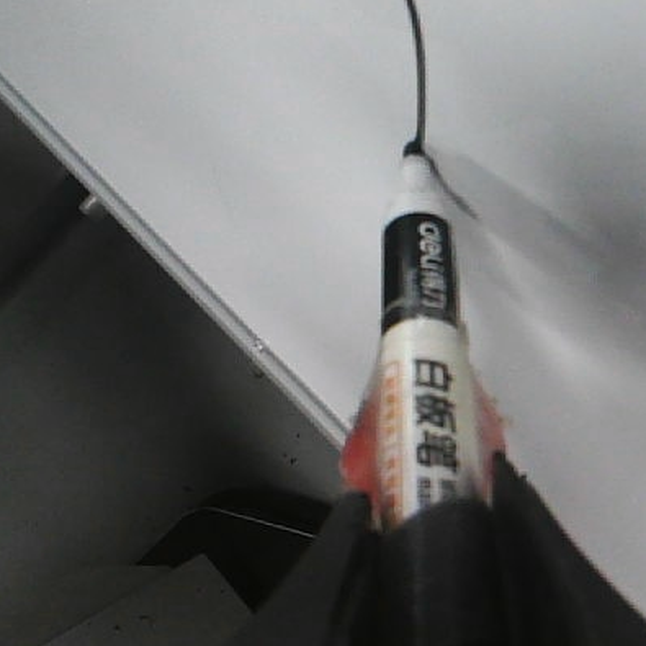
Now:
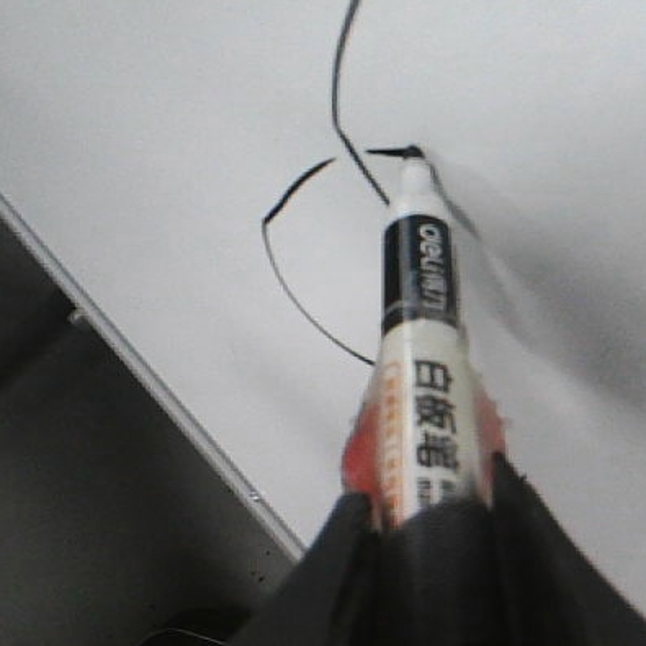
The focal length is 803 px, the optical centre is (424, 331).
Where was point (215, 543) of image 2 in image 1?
[244, 427]
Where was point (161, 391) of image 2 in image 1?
[154, 236]
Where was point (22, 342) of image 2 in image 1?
[36, 232]
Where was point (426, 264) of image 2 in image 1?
moved
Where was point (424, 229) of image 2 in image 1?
moved
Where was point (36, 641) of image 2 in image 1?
[77, 524]
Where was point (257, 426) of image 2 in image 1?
[256, 258]
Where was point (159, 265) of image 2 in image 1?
[132, 74]
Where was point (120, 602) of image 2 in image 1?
[155, 485]
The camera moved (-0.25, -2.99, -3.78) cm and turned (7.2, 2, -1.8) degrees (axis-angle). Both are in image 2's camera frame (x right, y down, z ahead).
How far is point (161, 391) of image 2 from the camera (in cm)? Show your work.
Match in image 1: (154, 236)
Lens distortion: small
Without the rotation = (154, 236) rotated by (-7.2, -2, 1.8) degrees = (126, 328)
Disparity in y = 328 - 391 = -63 px
Pixels from centre = 328 - 331 = -3 px
Depth = (focal length · move down - pixels from centre · move ahead) / disparity = (803 · (-2.99) - (-3) · (-3.78)) / (-63) = (-2400.97 - 11.34) / (-63) = -2412.31 / (-63) = 38.3 cm
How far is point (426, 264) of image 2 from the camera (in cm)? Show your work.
Match in image 1: it moved, so can't triangulate
Depth ≈ 14.9 cm
